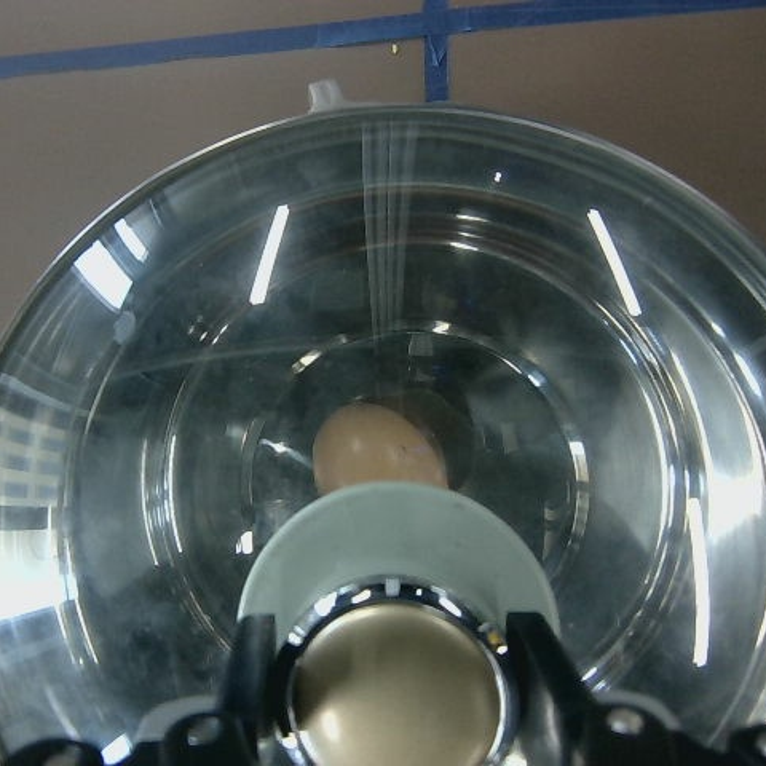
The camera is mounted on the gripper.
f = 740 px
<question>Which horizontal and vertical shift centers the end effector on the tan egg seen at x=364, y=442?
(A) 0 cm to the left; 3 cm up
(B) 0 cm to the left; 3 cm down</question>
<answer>A</answer>
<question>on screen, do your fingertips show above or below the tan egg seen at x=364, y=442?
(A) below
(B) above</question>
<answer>A</answer>
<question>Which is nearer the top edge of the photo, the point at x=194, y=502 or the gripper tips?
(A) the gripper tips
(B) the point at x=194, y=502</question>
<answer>B</answer>
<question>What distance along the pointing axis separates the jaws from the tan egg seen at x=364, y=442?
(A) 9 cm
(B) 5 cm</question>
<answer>A</answer>
